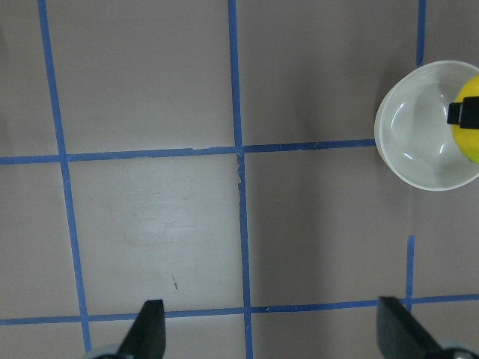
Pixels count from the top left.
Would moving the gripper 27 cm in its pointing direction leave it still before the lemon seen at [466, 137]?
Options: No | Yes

No

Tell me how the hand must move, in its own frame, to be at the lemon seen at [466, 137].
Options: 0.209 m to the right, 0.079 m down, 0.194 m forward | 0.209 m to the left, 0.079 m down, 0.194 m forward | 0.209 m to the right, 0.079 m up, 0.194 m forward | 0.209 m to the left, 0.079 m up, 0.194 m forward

0.209 m to the right, 0.079 m up, 0.194 m forward

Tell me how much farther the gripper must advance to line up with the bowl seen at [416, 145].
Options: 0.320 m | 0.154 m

0.320 m

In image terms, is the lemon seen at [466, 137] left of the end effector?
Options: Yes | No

No

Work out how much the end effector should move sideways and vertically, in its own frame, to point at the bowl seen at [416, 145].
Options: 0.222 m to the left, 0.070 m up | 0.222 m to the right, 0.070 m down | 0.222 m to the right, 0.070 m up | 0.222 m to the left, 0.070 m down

0.222 m to the right, 0.070 m up

